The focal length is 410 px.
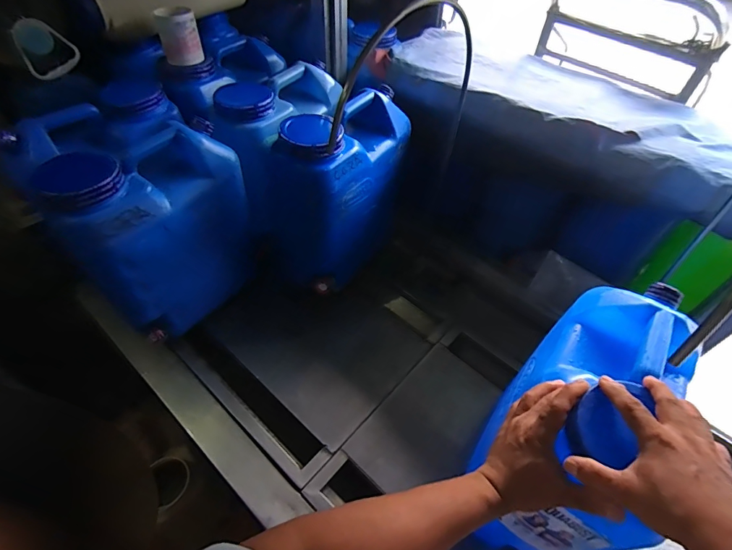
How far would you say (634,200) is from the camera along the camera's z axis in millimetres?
793

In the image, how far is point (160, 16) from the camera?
0.82 meters

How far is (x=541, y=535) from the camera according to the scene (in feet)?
1.70

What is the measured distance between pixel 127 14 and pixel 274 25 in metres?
0.38

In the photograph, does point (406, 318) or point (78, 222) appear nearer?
point (78, 222)

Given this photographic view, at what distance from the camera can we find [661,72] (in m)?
1.17

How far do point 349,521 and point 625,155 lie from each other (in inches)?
28.89

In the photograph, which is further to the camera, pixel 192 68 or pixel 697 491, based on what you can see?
pixel 192 68

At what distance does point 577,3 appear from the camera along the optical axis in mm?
939

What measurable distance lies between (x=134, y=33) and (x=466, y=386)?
1.08 metres

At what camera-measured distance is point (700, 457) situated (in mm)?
348

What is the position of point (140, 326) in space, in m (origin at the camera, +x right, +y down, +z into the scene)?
(-0.464, 0.105, 0.835)

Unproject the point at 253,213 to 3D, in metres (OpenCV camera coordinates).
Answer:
(-0.239, -0.130, 0.860)

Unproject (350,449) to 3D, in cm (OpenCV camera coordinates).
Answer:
(-3.0, 33.7, 78.5)

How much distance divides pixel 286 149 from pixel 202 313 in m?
0.41

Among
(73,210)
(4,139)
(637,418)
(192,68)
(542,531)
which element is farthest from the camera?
(192,68)

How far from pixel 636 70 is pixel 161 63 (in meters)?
1.30

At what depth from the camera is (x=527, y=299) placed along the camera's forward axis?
3.172 feet

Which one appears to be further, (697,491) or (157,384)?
(157,384)

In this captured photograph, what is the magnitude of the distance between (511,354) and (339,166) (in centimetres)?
60.6

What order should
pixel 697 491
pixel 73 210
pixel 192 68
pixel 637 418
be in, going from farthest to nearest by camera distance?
pixel 192 68 → pixel 73 210 → pixel 637 418 → pixel 697 491

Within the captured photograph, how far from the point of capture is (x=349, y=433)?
0.80m

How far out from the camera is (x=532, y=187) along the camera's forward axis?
2.983ft
